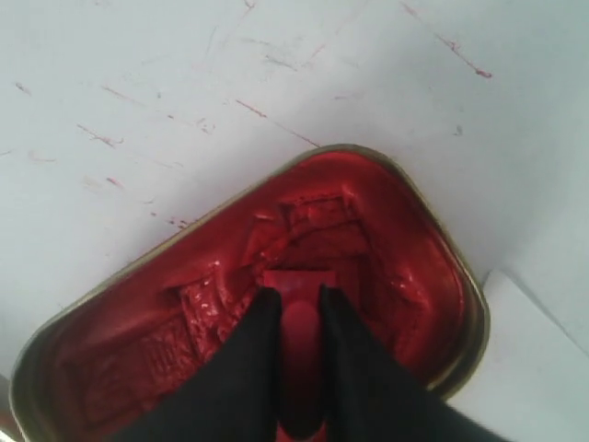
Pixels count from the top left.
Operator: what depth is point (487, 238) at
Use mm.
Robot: 162
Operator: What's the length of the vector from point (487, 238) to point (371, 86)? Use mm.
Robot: 67
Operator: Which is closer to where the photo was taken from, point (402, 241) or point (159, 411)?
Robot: point (159, 411)
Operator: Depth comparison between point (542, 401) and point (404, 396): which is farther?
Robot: point (542, 401)
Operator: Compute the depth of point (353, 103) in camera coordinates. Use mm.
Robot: 156
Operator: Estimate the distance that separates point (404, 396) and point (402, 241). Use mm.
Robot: 71
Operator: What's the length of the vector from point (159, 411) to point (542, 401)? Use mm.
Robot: 149
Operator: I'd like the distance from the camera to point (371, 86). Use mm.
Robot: 156
